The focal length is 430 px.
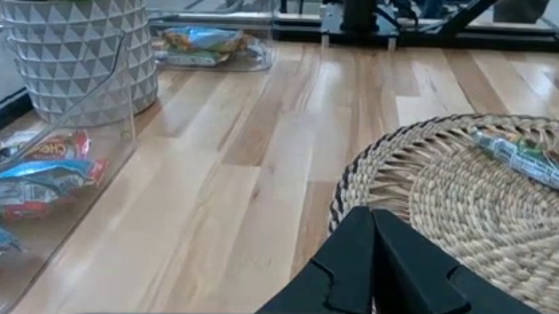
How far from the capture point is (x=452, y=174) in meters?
0.369

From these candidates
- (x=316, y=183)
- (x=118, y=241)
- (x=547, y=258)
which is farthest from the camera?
(x=316, y=183)

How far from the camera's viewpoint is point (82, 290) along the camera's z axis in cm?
28.9

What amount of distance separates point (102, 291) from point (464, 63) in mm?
563

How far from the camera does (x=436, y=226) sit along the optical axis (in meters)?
0.312

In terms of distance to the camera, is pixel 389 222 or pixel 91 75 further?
pixel 91 75

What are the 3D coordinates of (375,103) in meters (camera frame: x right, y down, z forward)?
(0.116, -0.064, 0.511)

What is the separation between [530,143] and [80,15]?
0.432m

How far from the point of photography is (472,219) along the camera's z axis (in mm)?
315

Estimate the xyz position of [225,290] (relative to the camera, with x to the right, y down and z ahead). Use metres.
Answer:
(-0.033, 0.085, 0.281)

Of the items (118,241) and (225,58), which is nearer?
(118,241)

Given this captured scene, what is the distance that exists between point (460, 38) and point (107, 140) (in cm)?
55.2

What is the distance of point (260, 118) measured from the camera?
0.489 metres

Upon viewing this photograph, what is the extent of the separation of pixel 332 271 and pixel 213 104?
18.29 inches

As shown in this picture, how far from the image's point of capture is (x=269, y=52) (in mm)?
628

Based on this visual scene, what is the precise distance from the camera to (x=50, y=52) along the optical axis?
0.435m

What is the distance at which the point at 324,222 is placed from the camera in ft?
1.089
